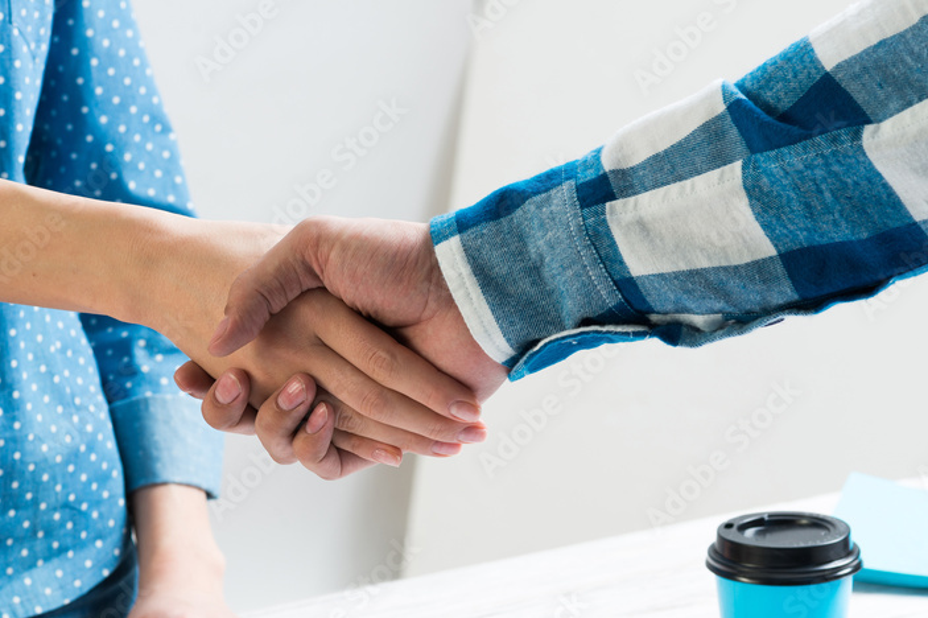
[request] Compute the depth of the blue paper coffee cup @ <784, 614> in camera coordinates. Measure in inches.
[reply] 38.5 inches.
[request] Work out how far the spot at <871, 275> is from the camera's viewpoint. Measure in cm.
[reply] I'd estimate 95.5 centimeters.
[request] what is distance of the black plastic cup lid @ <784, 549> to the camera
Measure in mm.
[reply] Maybe 964 millimeters.
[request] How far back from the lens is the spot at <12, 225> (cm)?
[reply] Roughly 106.5 centimeters from the viewpoint.
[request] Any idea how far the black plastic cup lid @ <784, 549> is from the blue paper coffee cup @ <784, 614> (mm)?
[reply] Best guess: 40 millimeters.
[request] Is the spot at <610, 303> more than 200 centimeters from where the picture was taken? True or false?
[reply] False.
